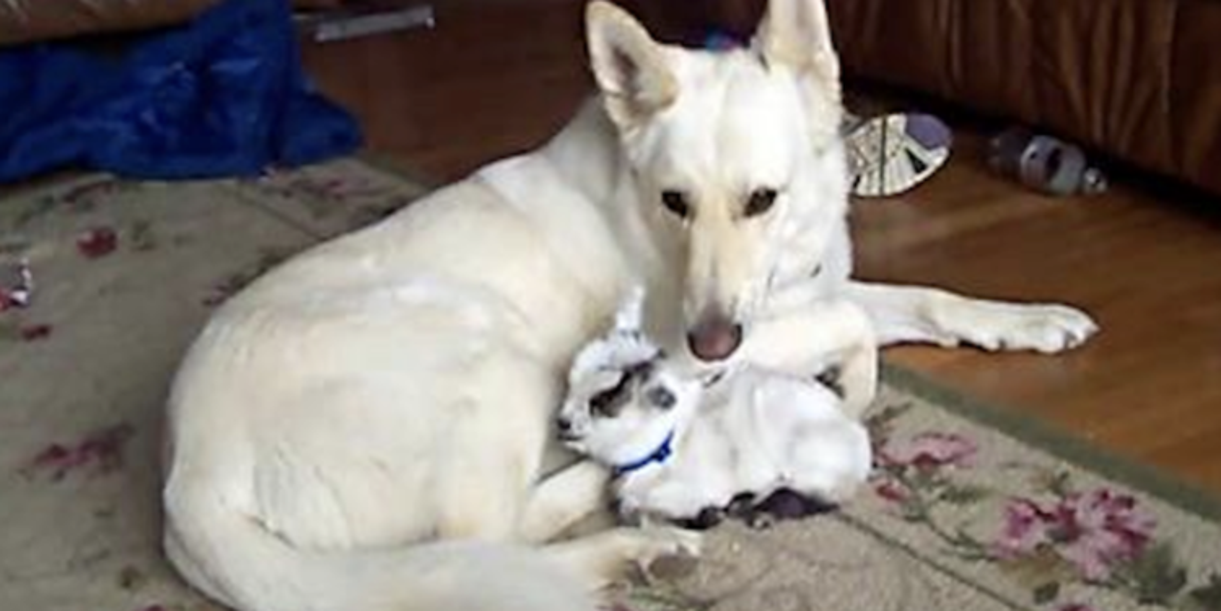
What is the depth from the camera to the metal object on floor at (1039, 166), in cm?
303.3
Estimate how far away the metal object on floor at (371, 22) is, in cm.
434.4
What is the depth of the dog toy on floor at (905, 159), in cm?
303.3
